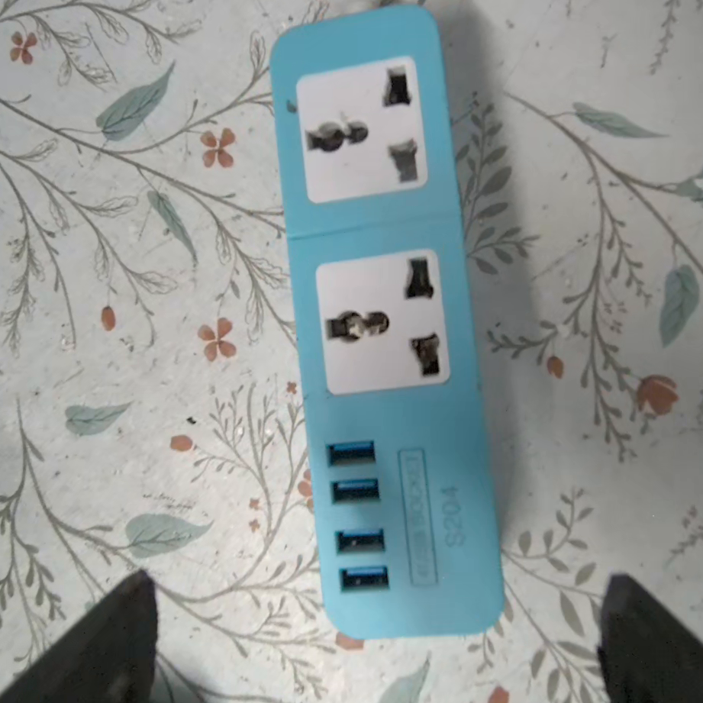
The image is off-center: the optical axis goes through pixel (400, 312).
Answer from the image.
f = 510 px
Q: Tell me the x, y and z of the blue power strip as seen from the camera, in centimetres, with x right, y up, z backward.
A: (-0.3, 3.7, -14.1)
